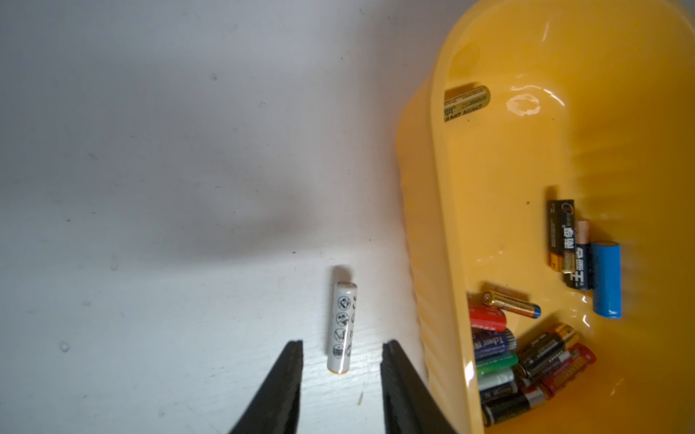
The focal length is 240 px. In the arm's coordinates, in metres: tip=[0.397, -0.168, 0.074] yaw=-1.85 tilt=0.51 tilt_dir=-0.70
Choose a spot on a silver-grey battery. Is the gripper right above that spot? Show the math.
Silver-grey battery: pixel (346, 288)
Where the gripper would land: (323, 297)
Error right in the image ≈ 0.012 m
Error up in the image ≈ 0.009 m
Image right, in the arm's axes = (cos(yaw), sin(yaw)) = (cos(-1.85), sin(-1.85)) = (-0.276, -0.961)
Image up, in the arm's axes = (-sin(yaw), cos(yaw)) = (0.961, -0.276)
Move = error right × image right + error up × image up = 0.012 × (-0.276, -0.961) + 0.009 × (0.961, -0.276) = (0.005, -0.014) m
Goal = tip + move = (0.397, -0.168) + (0.005, -0.014) = (0.402, -0.182) m
Length of the move = √(0.005² + (-0.014)²) = 0.015 m
Lined up (within 0.02 m)? 0.015 < 0.02, so yes
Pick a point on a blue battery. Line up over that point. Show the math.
Blue battery: pixel (604, 249)
Where the gripper would land: (323, 297)
Error right in the image ≈ 0.188 m
Error up in the image ≈ 0.027 m
Image right, in the arm's axes = (cos(yaw), sin(yaw)) = (cos(-1.85), sin(-1.85)) = (-0.276, -0.961)
Image up, in the arm's axes = (-sin(yaw), cos(yaw)) = (0.961, -0.276)
Move = error right × image right + error up × image up = 0.188 × (-0.276, -0.961) + 0.027 × (0.961, -0.276) = (-0.026, -0.188) m
Goal = tip + move = (0.397, -0.168) + (-0.026, -0.188) = (0.371, -0.356) m
Length of the move = √((-0.026)² + (-0.188)²) = 0.190 m
Already lined up (within 0.02 m)? 0.190 ≥ 0.02, so no
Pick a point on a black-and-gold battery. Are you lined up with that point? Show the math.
Black-and-gold battery: pixel (498, 300)
Where the gripper would land: (323, 297)
Error right in the image ≈ 0.118 m
Error up in the image ≈ -0.006 m
Image right, in the arm's axes = (cos(yaw), sin(yaw)) = (cos(-1.85), sin(-1.85)) = (-0.276, -0.961)
Image up, in the arm's axes = (-sin(yaw), cos(yaw)) = (0.961, -0.276)
Move = error right × image right + error up × image up = 0.118 × (-0.276, -0.961) + (-0.006) × (0.961, -0.276) = (-0.038, -0.112) m
Goal = tip + move = (0.397, -0.168) + (-0.038, -0.112) = (0.359, -0.280) m
Length of the move = √((-0.038)² + (-0.112)²) = 0.118 m
Lined up (within 0.02 m)? 0.118 ≥ 0.02, so no
